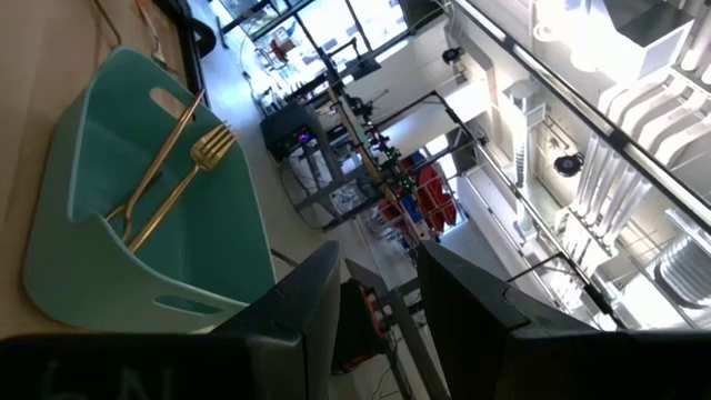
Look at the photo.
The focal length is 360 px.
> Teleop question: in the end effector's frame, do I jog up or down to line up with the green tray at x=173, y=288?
Shift down.
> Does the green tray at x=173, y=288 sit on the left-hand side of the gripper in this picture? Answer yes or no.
yes
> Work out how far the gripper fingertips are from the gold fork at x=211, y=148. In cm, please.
Something like 28.4 centimetres.
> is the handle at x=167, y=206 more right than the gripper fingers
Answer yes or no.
no
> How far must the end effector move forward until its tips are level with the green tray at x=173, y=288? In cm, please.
Looks like 6.3 centimetres.
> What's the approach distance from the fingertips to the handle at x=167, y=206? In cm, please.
That'd be 16.5 centimetres.
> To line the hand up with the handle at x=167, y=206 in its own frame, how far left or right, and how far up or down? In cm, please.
Go 15.6 centimetres to the left and 4.8 centimetres down.
